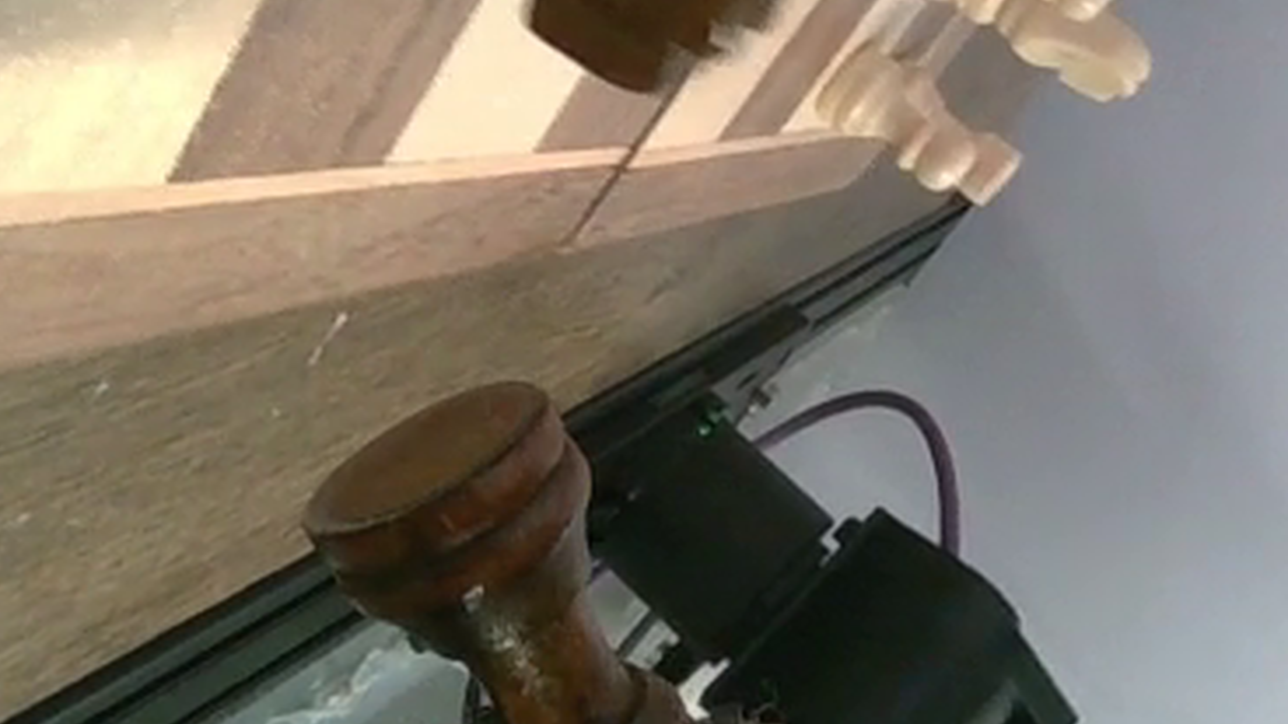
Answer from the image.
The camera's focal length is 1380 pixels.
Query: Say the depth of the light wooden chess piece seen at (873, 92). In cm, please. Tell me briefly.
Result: Approximately 24.7cm.
